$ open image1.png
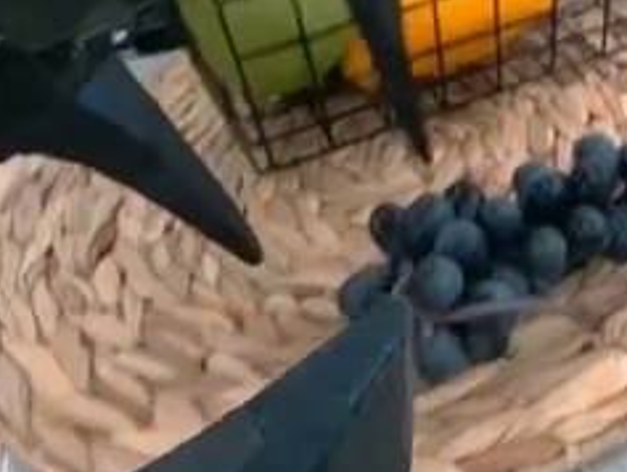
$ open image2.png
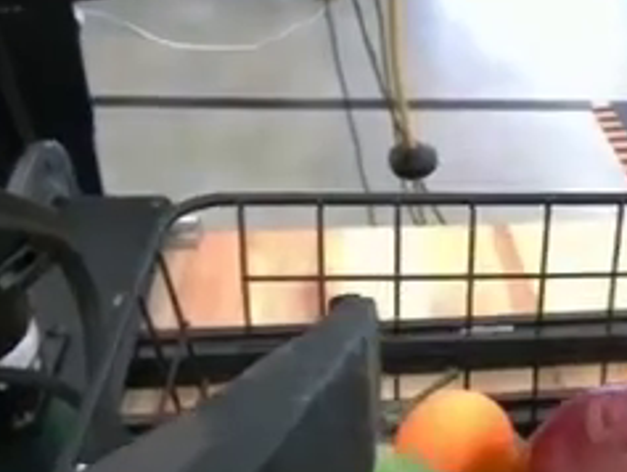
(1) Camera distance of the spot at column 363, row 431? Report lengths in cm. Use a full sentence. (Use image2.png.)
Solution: The distance from the camera to the spot at column 363, row 431 is 9.7 cm.
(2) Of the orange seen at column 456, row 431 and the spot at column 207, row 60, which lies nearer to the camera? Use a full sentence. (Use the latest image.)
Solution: Looking at the orange seen at column 456, row 431 and the spot at column 207, row 60, the camera sits closer to the orange seen at column 456, row 431.
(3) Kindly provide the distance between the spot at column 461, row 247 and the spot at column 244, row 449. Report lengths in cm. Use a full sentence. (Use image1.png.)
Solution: From the spot at column 461, row 247 to the spot at column 244, row 449 it is 21.8 cm.
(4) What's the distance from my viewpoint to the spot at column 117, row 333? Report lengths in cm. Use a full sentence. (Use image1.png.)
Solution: The range from the camera to the spot at column 117, row 333 is 35.1 cm.
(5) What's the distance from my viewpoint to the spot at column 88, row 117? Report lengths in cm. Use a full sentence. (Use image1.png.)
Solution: The spot at column 88, row 117 sits 23.5 cm from the camera.
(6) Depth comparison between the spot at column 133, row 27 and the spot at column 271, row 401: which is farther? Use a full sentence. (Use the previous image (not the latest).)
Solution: From the camera's viewpoint, the farther of the spot at column 133, row 27 and the spot at column 271, row 401 is the spot at column 133, row 27.
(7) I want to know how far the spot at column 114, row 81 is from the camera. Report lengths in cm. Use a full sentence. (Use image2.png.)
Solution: From where the picture was taken, the spot at column 114, row 81 is about 270.3 cm away.
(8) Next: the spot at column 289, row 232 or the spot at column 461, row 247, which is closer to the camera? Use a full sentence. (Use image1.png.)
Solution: Between the spot at column 289, row 232 and the spot at column 461, row 247, the one that comes first in depth is the spot at column 461, row 247.
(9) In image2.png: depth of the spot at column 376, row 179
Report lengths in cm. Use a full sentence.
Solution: The range from the camera to the spot at column 376, row 179 is 218.3 cm.
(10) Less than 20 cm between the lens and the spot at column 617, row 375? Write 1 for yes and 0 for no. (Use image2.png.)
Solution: 0
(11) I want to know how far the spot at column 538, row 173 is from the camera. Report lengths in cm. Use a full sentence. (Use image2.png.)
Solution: The camera sees the spot at column 538, row 173 at a depth of 216.5 cm.
